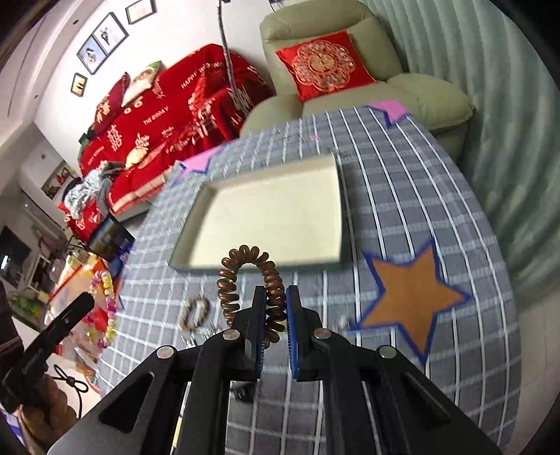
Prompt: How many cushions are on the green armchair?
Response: There is one cushion on the green armchair.

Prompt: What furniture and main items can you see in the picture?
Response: a table, a shallow tray, a star, bracelets, a red sofa, a green armchair, a cushion and picture frames

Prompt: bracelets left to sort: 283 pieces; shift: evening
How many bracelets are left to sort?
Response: 283 pieces

Prompt: the desk at (438, 217) further than 10 centimetres from cam
Response: Yep.

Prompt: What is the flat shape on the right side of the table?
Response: an orange star with a blue border

Prompt: Has the spot at pixel (156, 174) got more than 71 centimetres of space between it and the camera?
Response: Yep.

